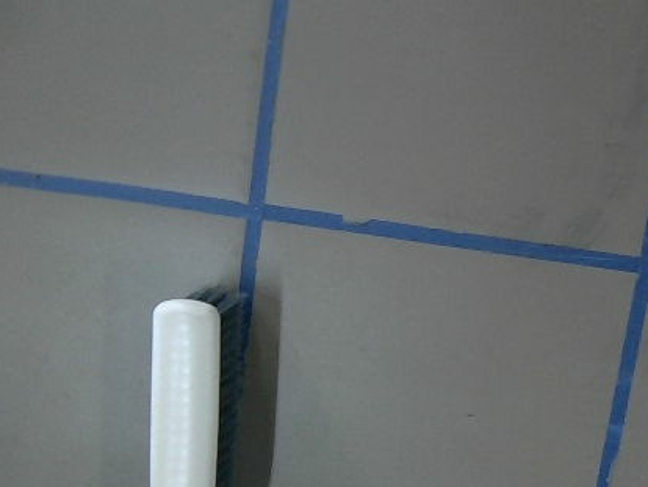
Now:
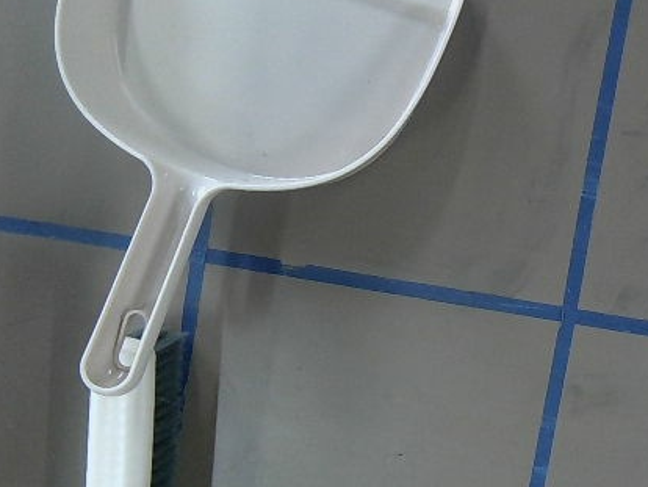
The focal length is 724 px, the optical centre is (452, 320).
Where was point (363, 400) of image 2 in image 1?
[431, 360]
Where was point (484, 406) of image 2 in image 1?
[558, 364]
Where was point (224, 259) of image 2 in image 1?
[283, 215]
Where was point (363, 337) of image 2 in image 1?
[430, 294]
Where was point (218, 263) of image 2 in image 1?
[276, 220]
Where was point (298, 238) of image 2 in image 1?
[359, 191]
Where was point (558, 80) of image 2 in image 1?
[635, 14]
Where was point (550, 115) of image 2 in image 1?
[627, 52]
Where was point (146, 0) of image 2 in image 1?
out of view
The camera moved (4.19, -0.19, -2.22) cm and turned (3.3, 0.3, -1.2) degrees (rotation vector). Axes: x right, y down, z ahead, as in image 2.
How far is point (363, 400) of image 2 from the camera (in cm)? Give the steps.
Match in image 1: (431, 360)
Lens distortion: small
With the camera's turn undone = (431, 360) rotated by (-3.3, -0.3, 1.2) degrees = (426, 402)
Disparity in x = 426 − 363 = 63 px
Pixels from centre = 426 − 452 = -26 px
Depth = (focal length × move right − pixels from centre × move ahead) ÷ disparity = (724 × 4.19 − (-26) × (-2.22)) ÷ 63 = (3033.56 − 57.72) ÷ 63 = 2975.84 ÷ 63 = 47.2 cm
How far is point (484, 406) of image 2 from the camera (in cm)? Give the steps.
Match in image 1: (558, 364)
Lens distortion: small
With the camera's turn undone = (558, 364) rotated by (-3.3, -0.3, 1.2) degrees = (553, 408)
Disparity in x = 553 − 484 = 69 px
Pixels from centre = 553 − 452 = 101 px
Depth = (focal length × move right − pixels from centre × move ahead) ÷ disparity = (724 × 4.19 − 101 × (-2.22)) ÷ 69 = (3033.56 − (-224.22)) ÷ 69 = 3257.78 ÷ 69 = 47.2 cm
